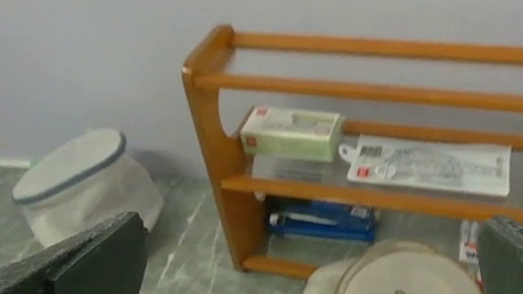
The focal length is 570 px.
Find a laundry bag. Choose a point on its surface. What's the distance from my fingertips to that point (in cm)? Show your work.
Where the fingertips would meet: pixel (310, 228), depth ≈ 14.9 cm
Laundry bag: pixel (89, 184), depth ≈ 69.8 cm
Forward = object depth - fingertip depth = 69.8 - 14.9 = 54.9 cm
Right of the fingertips ≈ -29.5 cm
Down from the fingertips ≈ 1.6 cm
Straight-line distance = √(forward² + right² + down²) = √(54.9² + (-29.5)² + 1.6²) = 62.3 cm
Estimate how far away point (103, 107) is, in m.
0.865
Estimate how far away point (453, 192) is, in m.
0.602
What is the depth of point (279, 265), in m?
0.715
